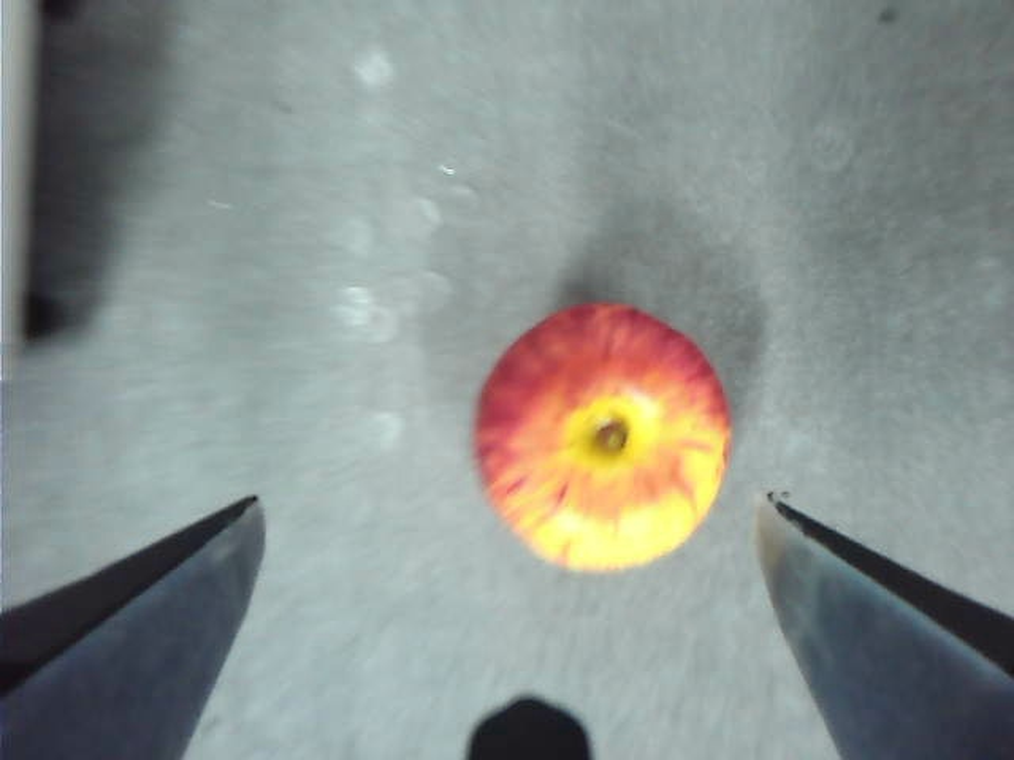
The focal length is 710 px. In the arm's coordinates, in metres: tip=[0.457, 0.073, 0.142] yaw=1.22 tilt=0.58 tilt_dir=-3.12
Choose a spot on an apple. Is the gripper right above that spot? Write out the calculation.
Apple: pixel (604, 436)
Spot straight below the gripper: (563, 510)
Error right in the image ≈ 0.011 m
Error up in the image ≈ 0.020 m
Image right, in the arm's axes = (cos(yaw), sin(yaw)) = (cos(1.22), sin(1.22)) = (0.344, 0.939)
Image up, in the arm's axes = (-sin(yaw), cos(yaw)) = (-0.939, 0.344)
Move = error right * image right + error up * image up = 0.011 * (0.344, 0.939) + 0.020 * (-0.939, 0.344) = (-0.015, 0.017) m
New position = tip + move = (0.457, 0.073) + (-0.015, 0.017) = (0.442, 0.090) m
Length of the move = sqrt((-0.015)^2 + 0.017^2) = 0.023 m
Lined up (within 0.02 m)? 0.023 >= 0.02, so no
